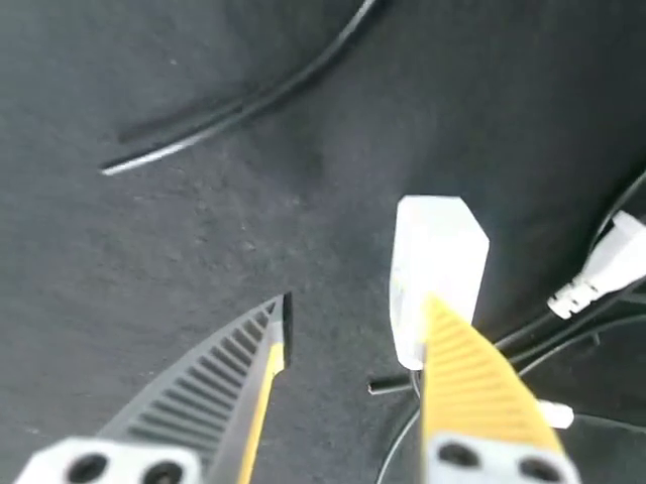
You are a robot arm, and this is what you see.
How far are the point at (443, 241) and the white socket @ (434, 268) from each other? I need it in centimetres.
~0.7 cm
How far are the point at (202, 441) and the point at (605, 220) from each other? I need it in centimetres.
~13.8 cm
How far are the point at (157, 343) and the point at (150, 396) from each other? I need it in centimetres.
~8.4 cm
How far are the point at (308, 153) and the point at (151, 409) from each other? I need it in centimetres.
~7.8 cm
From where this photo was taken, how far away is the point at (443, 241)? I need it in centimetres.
~11.7 cm
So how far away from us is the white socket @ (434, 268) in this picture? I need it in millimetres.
~119 mm
